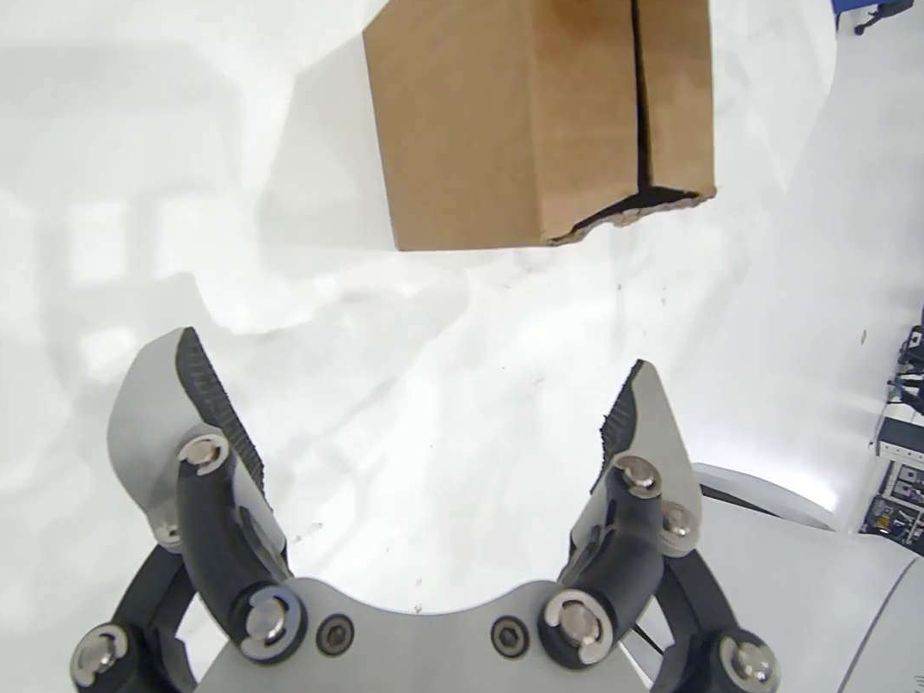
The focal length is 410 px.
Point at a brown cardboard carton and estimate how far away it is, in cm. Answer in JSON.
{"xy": [541, 65], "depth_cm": 9.1}
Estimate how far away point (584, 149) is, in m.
0.101
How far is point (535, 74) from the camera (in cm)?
9.1
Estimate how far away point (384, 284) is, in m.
0.172
